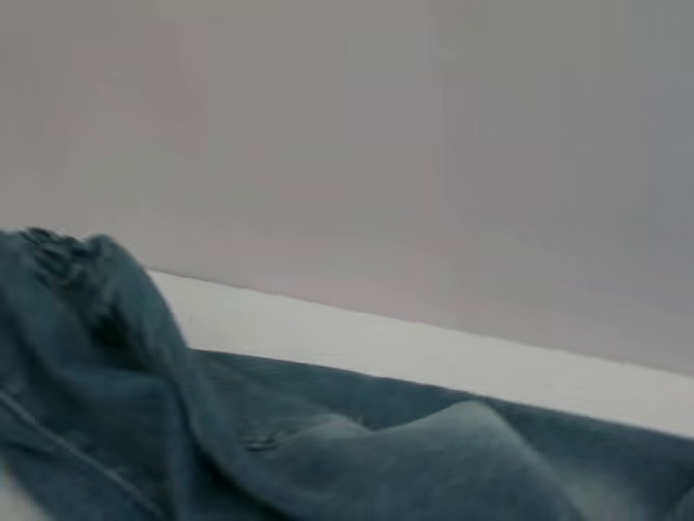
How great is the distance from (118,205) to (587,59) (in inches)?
15.84

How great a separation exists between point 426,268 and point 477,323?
4.8 centimetres

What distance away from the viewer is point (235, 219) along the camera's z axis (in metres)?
0.499

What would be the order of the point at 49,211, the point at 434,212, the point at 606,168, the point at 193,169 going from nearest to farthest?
the point at 606,168 < the point at 434,212 < the point at 193,169 < the point at 49,211

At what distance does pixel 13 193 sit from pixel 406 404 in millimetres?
476

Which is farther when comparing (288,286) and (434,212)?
(288,286)

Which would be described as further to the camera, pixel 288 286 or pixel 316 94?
pixel 288 286

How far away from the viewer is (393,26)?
362 millimetres

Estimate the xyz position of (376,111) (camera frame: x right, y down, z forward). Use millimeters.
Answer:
(13, -90, 391)

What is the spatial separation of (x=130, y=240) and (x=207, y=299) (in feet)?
0.350

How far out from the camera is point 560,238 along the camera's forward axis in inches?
14.37

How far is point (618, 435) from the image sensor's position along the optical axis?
1.047 ft

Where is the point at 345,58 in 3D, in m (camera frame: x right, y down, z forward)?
(-0.005, -0.120, 0.387)

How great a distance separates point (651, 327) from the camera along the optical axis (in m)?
0.360

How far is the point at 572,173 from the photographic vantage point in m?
0.345

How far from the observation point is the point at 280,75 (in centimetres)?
41.7

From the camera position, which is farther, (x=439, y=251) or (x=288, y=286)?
(x=288, y=286)

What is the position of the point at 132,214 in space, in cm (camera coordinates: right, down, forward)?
(-18.8, -4.0, 56.2)

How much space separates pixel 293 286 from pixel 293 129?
0.126 metres

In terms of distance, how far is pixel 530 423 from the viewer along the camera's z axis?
1.097 feet

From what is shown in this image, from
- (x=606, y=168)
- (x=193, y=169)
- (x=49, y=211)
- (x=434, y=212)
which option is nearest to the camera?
(x=606, y=168)

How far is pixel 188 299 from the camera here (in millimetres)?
531

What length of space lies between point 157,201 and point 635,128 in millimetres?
367
